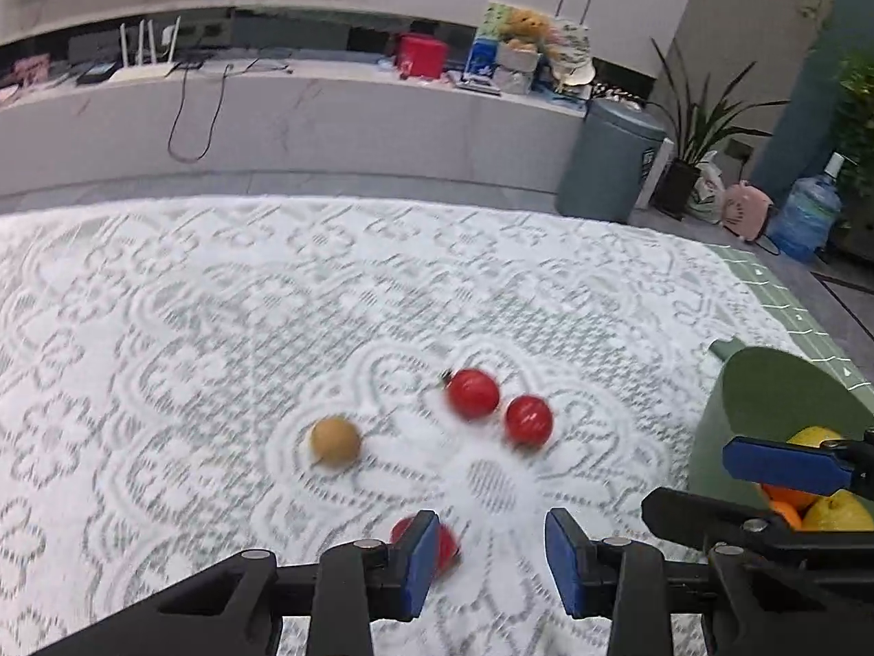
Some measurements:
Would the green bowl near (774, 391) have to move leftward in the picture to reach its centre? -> Yes.
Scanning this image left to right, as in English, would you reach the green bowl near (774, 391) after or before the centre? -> After.
